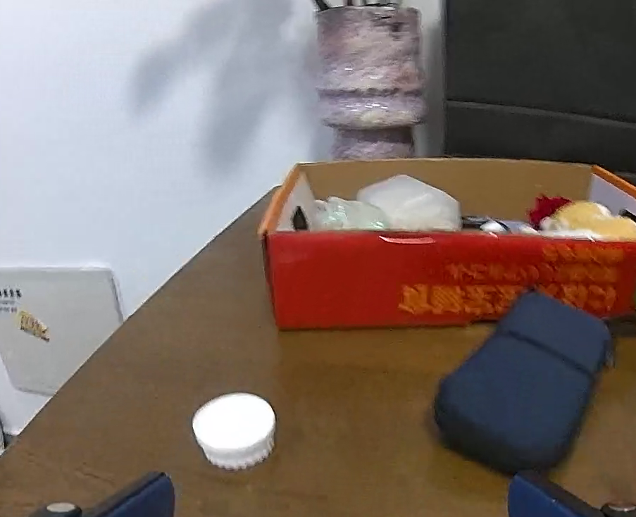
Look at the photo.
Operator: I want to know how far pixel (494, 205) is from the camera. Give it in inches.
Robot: 21.1 inches
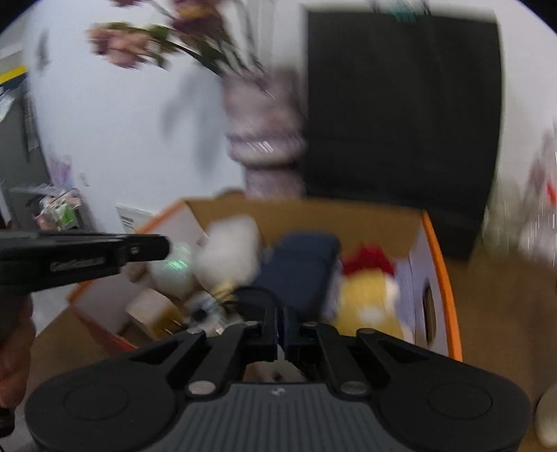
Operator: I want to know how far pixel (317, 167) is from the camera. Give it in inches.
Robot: 13.4 inches
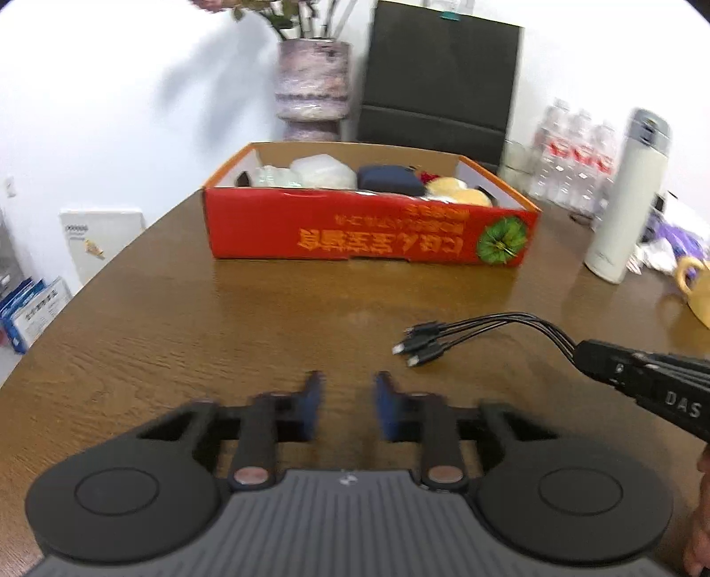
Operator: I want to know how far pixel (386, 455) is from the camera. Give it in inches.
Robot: 6.3 inches
